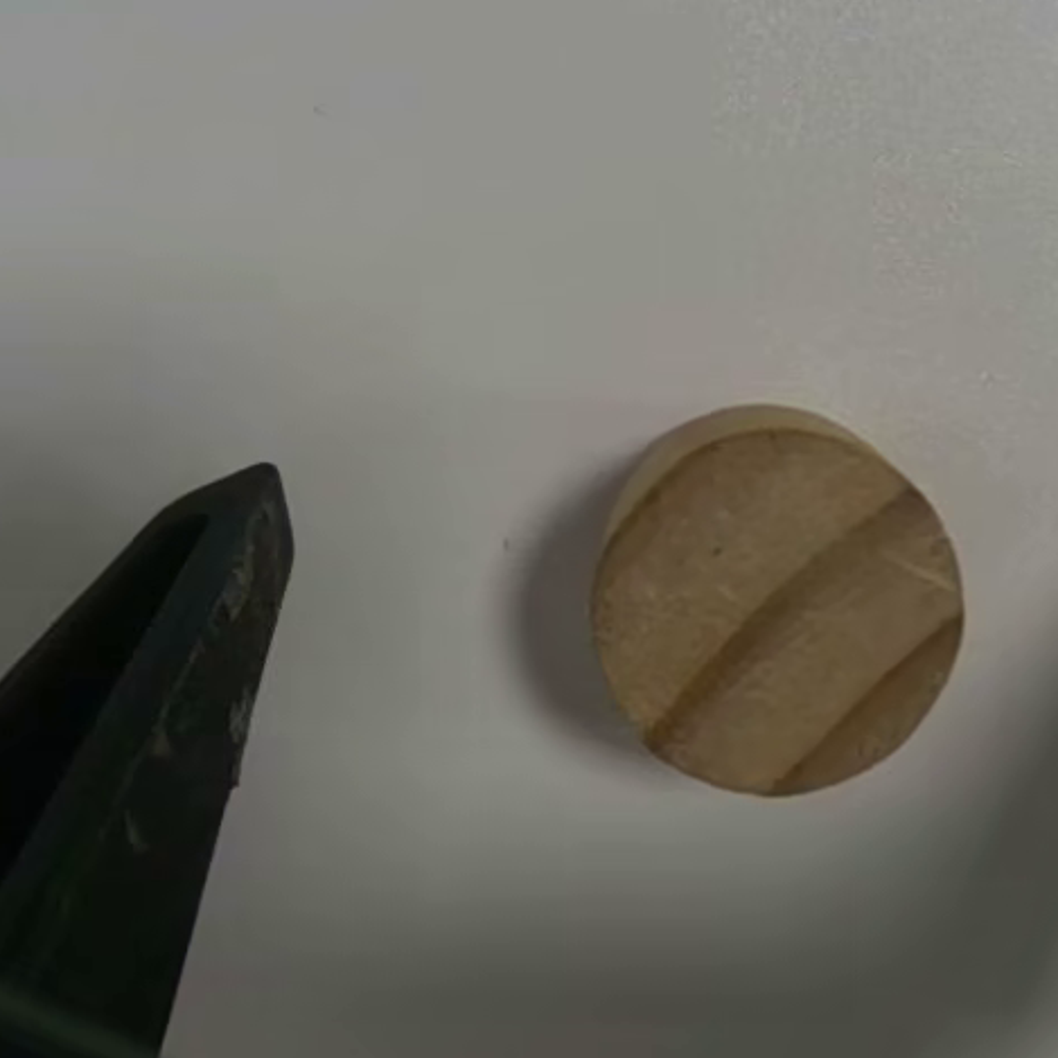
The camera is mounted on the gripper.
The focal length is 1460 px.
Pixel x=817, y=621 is 22 mm above the table.
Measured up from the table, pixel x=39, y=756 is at 60 mm.
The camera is 142 mm above the table.
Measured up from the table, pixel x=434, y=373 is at 0 mm.
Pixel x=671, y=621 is 22 mm above the table.
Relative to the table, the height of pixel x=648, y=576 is 22 mm.
